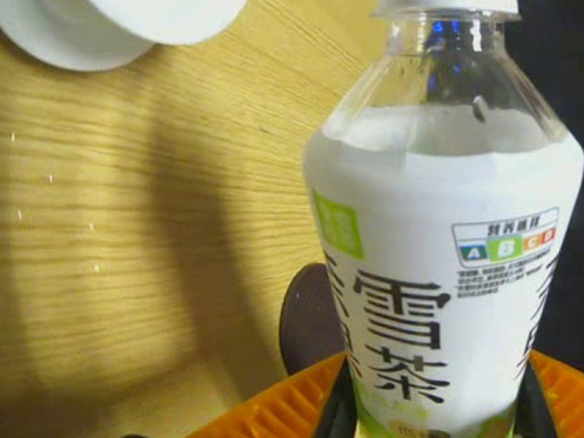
Give me the range from the camera to the surface at (x=395, y=311). A rough figure will do.

3 inches.

which one closer to camera, the surface at (x=284, y=411) or the surface at (x=480, y=261)?

The surface at (x=480, y=261).

How much greater is the camera distance to the surface at (x=481, y=402) than to the surface at (x=448, y=37)? A rough figure will do.

1 inch.

Of the two, the surface at (x=126, y=243) and the surface at (x=569, y=247), which is closest to the camera?

The surface at (x=126, y=243).

Roughly how far is the surface at (x=481, y=402) from the surface at (x=480, y=261) in the actual scene? A rough figure will do.

2 inches.

